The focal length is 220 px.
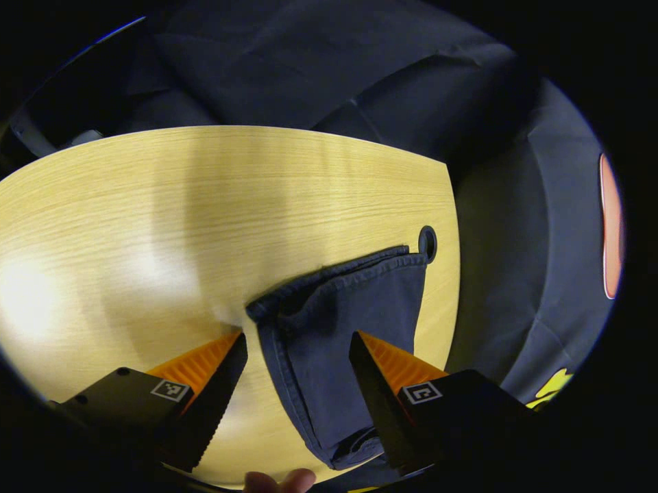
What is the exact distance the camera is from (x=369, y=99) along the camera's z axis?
431 mm

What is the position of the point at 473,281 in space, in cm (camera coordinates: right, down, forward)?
(29.6, 7.7, 37.0)

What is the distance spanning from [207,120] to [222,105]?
0.436 ft

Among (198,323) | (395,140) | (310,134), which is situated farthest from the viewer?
(395,140)

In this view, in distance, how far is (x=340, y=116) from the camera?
513mm

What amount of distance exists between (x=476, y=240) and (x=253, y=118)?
69.0 cm

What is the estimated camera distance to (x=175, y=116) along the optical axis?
543mm

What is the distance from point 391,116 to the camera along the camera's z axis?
430mm

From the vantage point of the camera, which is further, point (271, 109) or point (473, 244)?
point (271, 109)

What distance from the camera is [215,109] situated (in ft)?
1.67

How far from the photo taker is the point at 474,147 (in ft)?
1.04

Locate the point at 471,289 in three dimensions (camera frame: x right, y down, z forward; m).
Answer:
(0.297, 0.097, 0.375)

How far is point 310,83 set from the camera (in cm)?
39.5

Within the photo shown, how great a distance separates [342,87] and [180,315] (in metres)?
0.59

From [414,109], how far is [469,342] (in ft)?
1.98

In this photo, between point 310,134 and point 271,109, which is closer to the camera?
point 310,134

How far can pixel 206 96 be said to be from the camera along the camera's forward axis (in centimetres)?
44.4
